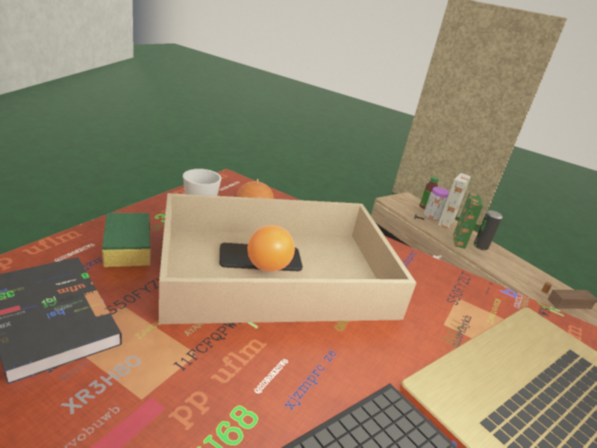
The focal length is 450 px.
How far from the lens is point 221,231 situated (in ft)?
2.850

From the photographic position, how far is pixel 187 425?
0.505m

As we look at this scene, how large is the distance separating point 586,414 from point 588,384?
6.4 centimetres

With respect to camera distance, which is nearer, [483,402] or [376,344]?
[483,402]

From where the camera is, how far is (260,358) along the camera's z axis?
610mm

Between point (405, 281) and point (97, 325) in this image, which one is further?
point (405, 281)

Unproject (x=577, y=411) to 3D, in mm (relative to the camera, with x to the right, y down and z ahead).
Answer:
(373, 251, 602)

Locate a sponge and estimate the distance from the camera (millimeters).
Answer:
[126, 240], 729 millimeters

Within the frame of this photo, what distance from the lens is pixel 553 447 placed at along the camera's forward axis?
0.545 meters

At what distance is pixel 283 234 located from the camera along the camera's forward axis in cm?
73.6

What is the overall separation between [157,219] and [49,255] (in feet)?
0.678

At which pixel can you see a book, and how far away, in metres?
(51,319), 0.581 metres

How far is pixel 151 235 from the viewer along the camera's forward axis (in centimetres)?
82.3

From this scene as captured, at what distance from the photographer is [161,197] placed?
3.130 feet

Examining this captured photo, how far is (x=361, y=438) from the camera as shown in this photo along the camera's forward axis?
50.8 centimetres

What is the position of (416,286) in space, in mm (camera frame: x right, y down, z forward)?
(216, 114, 821)

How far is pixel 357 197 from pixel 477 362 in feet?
7.260

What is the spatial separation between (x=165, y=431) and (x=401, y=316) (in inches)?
15.66

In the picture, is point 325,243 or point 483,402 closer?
point 483,402
